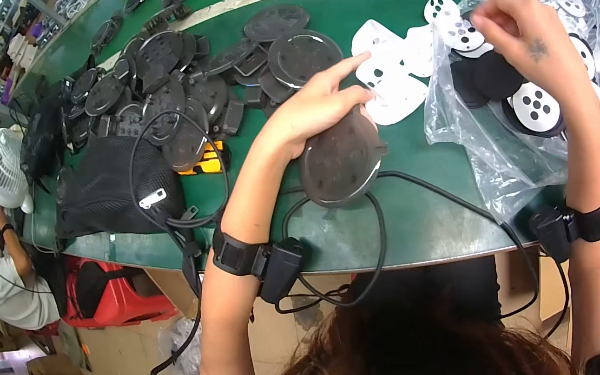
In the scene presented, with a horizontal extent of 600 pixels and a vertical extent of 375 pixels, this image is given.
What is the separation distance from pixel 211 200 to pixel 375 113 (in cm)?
23.1

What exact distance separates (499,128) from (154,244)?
47.3cm

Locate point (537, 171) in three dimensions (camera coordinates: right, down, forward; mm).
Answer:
(257, -14, 233)

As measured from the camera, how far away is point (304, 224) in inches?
12.17

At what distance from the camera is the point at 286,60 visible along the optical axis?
30.9 centimetres

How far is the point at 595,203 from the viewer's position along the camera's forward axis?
14.7cm

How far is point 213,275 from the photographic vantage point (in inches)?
10.69

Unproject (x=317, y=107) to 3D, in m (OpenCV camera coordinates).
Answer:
(0.014, -0.069, 0.242)

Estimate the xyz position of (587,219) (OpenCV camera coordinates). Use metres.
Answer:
(0.257, 0.037, 0.160)

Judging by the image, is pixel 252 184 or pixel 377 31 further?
pixel 377 31

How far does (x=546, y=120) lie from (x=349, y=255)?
27.0cm

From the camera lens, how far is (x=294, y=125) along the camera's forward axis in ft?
0.799

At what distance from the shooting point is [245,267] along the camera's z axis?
27.2 centimetres

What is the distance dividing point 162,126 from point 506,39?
394 mm

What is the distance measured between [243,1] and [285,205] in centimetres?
34.3

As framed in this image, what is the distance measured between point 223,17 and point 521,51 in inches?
16.86

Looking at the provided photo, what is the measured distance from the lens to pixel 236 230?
262 millimetres

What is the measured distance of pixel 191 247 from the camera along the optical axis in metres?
0.317

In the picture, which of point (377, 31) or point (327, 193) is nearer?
point (327, 193)

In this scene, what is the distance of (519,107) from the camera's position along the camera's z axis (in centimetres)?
23.5
